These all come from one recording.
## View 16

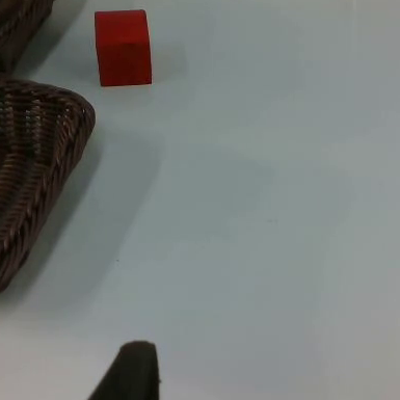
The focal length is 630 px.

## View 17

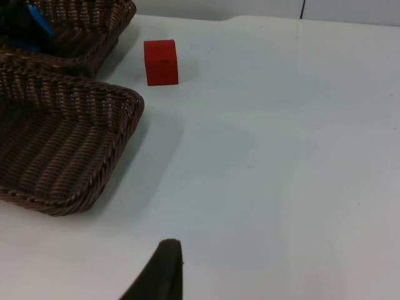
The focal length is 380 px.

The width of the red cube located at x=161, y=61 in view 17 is 4.7 cm.
